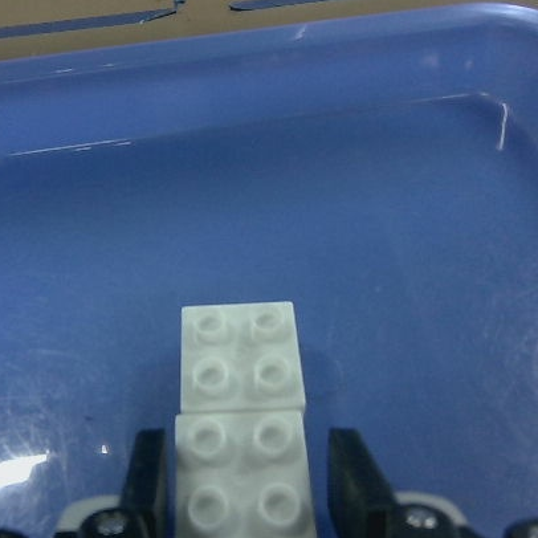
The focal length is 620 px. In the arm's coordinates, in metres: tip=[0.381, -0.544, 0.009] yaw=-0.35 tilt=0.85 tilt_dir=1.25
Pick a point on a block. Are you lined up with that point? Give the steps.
Block: at (241, 366)
Going straight down, the gripper lands at: (246, 465)
Gap right in the picture ≈ 0.000 m
Gap up in the picture ≈ 0.022 m
Picture right, in the arm's axes = (cos(yaw), sin(yaw)) = (cos(-0.35), sin(-0.35)) = (0.939, -0.343)
Picture up, in the arm's axes = (-sin(yaw), cos(yaw)) = (0.343, 0.939)
Move = gap right · picture right + gap up · picture up = 0.000 · (0.939, -0.343) + 0.022 · (0.343, 0.939) = (0.008, 0.021) m
Target = tip + move = (0.381, -0.544) + (0.008, 0.021) = (0.389, -0.523) m
Length of the move = √(0.008² + 0.021²) = 0.022 m
Lined up (within 0.02 m)? 0.022 ≥ 0.02, so no
